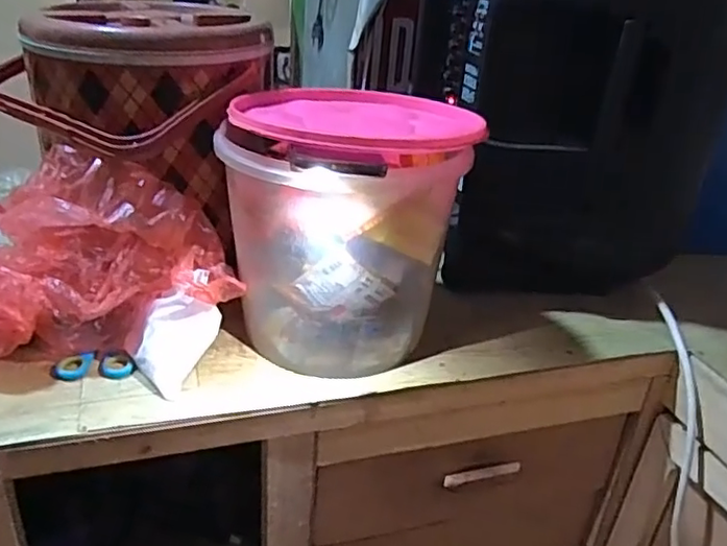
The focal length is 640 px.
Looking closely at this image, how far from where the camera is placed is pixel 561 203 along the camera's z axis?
77.3cm

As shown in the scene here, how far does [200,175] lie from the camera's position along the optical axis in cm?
70.6

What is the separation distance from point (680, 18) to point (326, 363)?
1.684ft

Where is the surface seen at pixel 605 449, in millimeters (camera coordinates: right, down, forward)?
(322, 234, 855)

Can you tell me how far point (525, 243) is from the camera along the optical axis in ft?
2.65

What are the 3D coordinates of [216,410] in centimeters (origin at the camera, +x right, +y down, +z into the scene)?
(-14.2, 13.3, 61.8)

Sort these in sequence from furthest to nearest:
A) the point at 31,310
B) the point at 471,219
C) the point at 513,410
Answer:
the point at 471,219, the point at 513,410, the point at 31,310

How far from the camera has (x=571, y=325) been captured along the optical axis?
31.30 inches

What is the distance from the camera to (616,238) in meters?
0.79

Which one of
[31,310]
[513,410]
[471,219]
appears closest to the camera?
[31,310]

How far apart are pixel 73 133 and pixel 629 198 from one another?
0.63m

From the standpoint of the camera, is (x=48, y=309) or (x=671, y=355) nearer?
(x=48, y=309)

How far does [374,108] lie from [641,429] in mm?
525

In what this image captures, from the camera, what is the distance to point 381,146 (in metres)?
0.54

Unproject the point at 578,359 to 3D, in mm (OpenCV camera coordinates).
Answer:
(246, 99, 735)

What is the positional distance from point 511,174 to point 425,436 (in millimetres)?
325

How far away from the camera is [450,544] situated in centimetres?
88.4

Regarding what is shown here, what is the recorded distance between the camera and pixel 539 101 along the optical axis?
723mm

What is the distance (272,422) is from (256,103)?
1.072 ft

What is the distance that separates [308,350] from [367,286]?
10.0 cm

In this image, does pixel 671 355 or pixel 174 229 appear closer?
pixel 174 229

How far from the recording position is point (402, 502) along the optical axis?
0.82 metres
